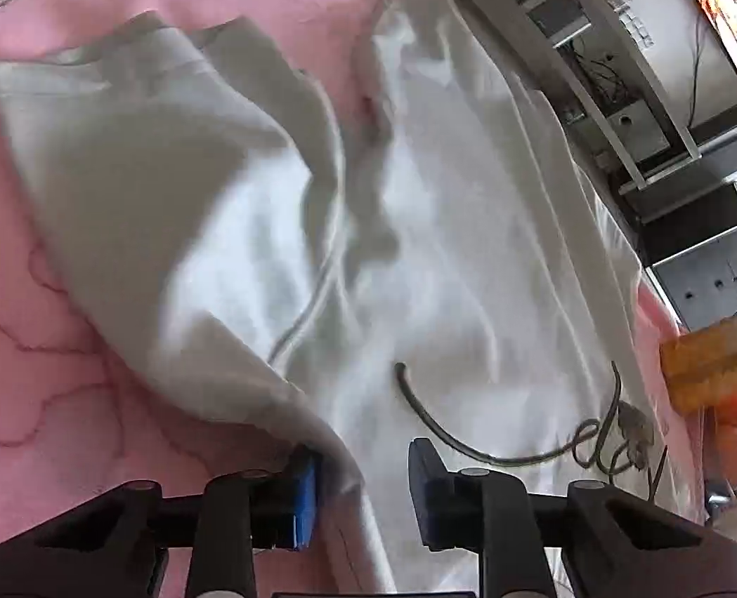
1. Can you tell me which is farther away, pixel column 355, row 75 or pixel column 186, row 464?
Farther: pixel column 355, row 75
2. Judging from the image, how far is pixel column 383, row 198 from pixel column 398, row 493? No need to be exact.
Close to 13 centimetres.
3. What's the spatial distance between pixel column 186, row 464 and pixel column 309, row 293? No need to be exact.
About 7 centimetres, straight-line.
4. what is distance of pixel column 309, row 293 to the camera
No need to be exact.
19 centimetres.
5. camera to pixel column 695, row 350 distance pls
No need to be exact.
It's about 48 centimetres away.
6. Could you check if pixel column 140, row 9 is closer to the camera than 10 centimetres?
no
